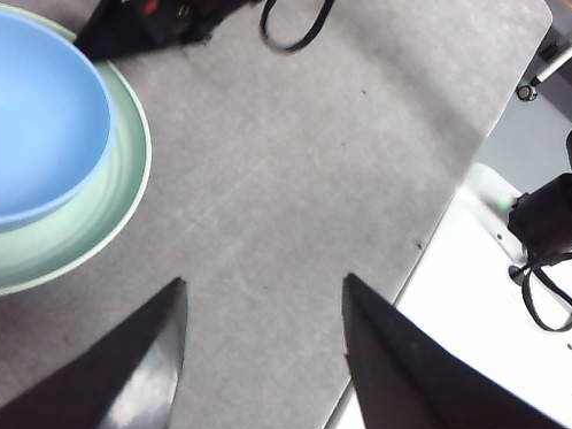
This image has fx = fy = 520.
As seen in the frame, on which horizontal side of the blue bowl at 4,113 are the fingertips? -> right
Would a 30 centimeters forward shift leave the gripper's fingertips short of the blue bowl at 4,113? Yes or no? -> No.
